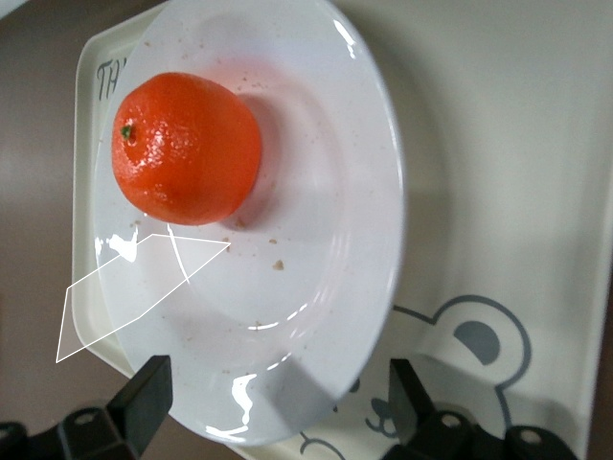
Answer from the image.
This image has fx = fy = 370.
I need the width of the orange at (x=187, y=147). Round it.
Roughly 0.07m.
